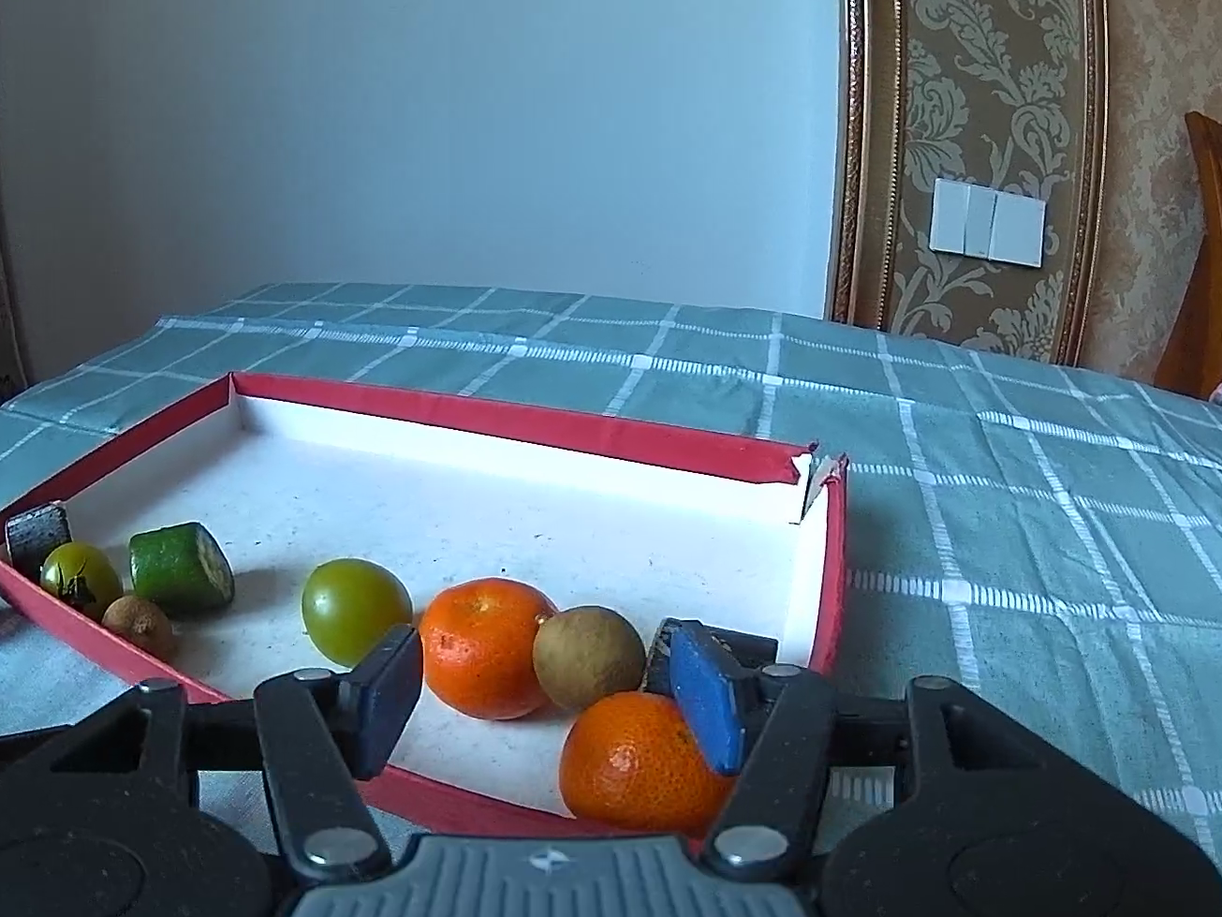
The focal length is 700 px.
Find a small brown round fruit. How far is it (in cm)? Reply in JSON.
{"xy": [588, 657], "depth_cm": 17.4}
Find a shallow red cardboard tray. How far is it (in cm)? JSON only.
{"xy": [831, 570], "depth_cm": 21.1}
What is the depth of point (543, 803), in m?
0.173
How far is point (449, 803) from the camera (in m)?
0.146
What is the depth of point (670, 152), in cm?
76.4
